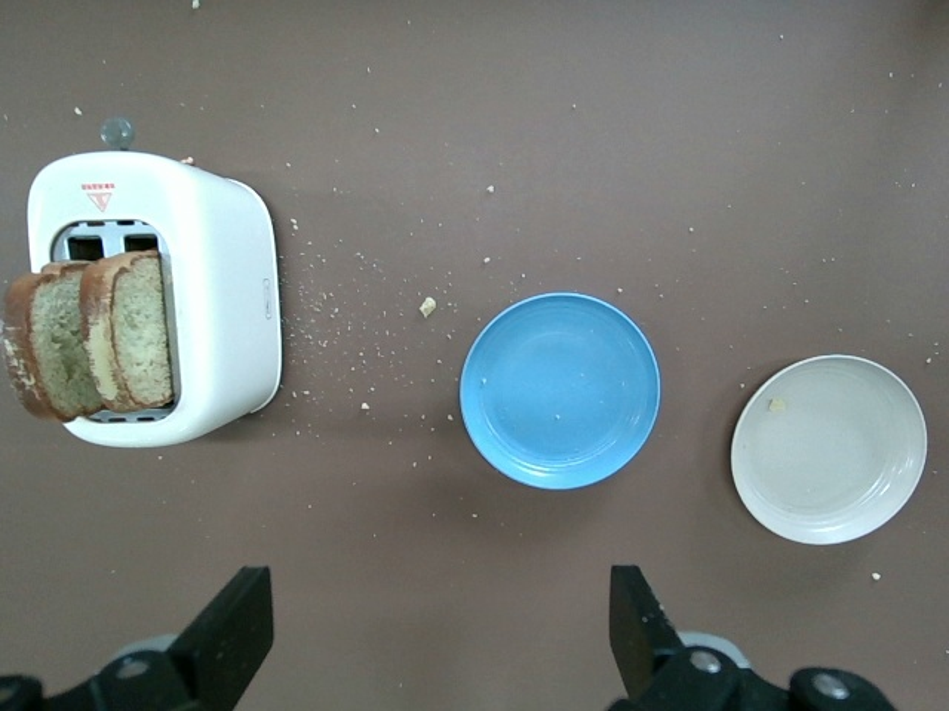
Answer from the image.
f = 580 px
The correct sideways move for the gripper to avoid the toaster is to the right.
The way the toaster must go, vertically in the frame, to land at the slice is down.
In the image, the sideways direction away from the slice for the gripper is right.
